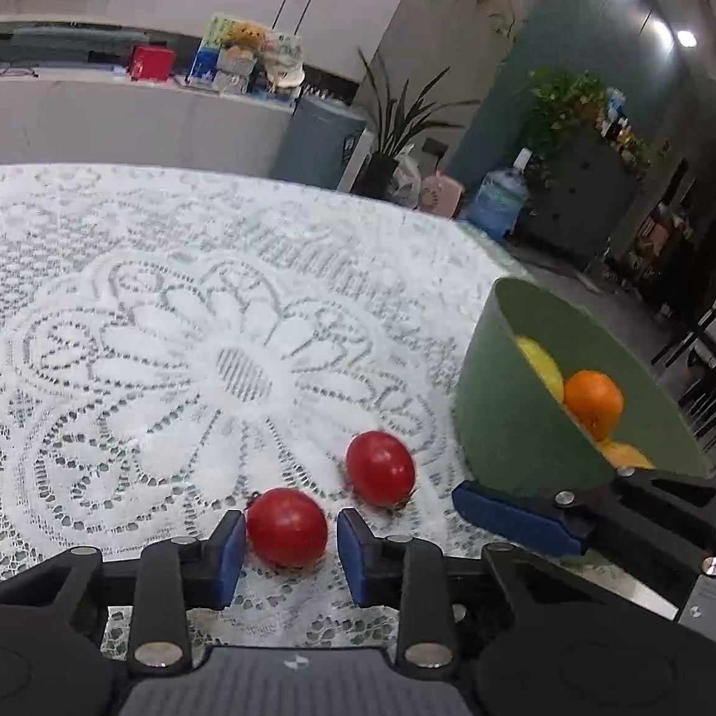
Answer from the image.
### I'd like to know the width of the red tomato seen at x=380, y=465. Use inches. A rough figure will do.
1 in

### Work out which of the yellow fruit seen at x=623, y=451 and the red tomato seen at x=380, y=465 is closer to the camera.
the red tomato

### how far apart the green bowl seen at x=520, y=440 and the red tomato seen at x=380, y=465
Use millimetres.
68 mm

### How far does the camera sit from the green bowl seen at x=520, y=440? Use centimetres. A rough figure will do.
19 cm

